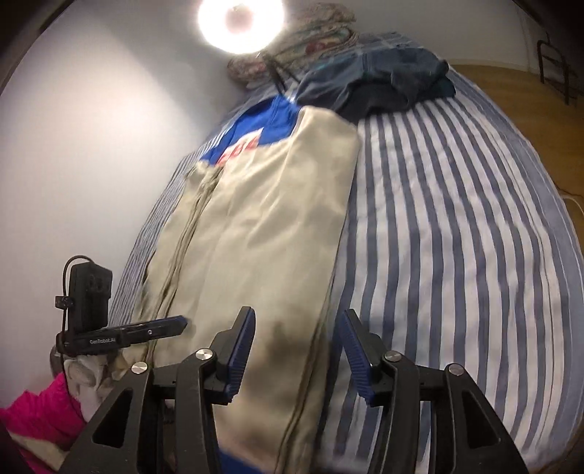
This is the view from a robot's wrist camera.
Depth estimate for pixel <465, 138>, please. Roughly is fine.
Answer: Roughly 0.20 m.
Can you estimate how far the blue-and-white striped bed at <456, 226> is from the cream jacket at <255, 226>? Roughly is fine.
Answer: Roughly 0.23 m.
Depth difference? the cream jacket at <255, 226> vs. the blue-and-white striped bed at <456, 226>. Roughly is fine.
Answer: Roughly 0.12 m.
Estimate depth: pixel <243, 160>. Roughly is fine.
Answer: Roughly 0.42 m.
